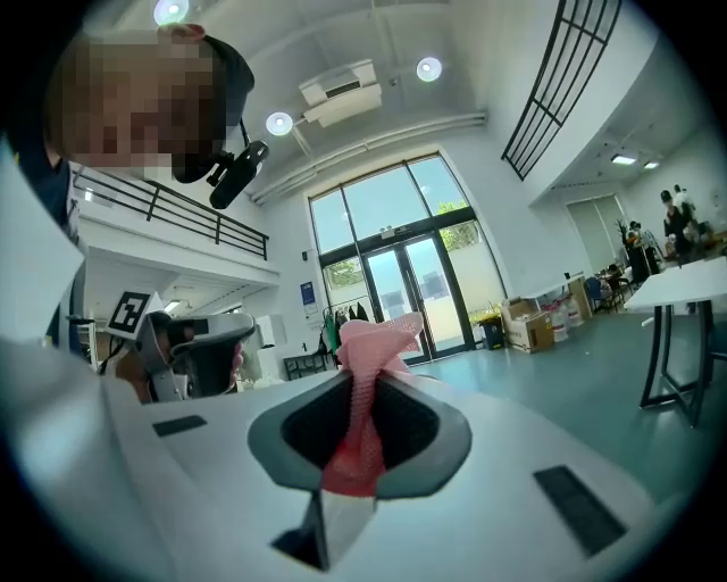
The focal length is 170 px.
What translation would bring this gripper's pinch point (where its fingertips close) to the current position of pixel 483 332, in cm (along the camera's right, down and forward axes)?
(219.4, 78.3, 258.7)

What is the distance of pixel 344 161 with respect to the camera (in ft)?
12.21

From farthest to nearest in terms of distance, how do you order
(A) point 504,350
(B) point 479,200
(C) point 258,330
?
(C) point 258,330, (B) point 479,200, (A) point 504,350

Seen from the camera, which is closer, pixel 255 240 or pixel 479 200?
pixel 479 200

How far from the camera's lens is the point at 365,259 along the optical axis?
3688 mm

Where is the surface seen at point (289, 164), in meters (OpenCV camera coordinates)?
(-2.077, -3.420, 3.946)

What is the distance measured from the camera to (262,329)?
11.177 feet

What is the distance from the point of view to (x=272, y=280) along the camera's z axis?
11.966 feet

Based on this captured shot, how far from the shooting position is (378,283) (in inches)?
140.00

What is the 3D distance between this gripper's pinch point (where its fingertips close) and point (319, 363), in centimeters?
354.9

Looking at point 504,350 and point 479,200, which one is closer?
point 504,350

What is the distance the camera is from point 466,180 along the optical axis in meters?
3.06

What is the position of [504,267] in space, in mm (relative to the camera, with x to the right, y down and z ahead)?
(2679, -362, 2688)

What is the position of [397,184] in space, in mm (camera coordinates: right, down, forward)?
(815, -2490, 3766)

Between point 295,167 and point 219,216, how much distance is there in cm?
233.5

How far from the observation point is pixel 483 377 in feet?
5.95

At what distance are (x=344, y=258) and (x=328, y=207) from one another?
4.976 ft

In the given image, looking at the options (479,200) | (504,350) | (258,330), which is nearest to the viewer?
(504,350)

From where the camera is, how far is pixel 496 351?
7.866 feet

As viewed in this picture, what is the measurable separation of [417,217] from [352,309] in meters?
2.44

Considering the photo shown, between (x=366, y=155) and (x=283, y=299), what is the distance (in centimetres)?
404.5

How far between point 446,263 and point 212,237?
4.67 m

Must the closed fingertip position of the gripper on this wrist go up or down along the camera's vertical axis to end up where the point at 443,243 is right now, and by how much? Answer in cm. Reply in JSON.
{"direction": "up", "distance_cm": 94.3}

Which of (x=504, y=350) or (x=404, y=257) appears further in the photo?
(x=404, y=257)

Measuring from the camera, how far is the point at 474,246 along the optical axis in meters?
3.17

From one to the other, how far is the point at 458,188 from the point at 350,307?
3652mm

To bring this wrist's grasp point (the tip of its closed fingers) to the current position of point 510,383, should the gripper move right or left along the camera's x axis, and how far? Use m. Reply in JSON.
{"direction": "right", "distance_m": 1.691}
